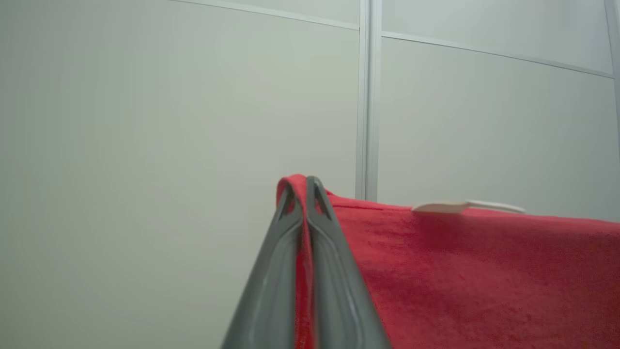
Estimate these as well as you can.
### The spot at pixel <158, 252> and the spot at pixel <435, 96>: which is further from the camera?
the spot at pixel <435, 96>

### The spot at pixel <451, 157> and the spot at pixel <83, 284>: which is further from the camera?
the spot at pixel <451, 157>

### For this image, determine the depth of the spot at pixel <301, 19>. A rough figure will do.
64 cm

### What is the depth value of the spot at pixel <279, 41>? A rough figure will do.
63 cm

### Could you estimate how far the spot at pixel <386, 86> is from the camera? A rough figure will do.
69 cm

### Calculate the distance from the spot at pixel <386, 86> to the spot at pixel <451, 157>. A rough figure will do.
30 cm

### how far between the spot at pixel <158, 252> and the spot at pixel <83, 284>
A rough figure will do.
18 cm

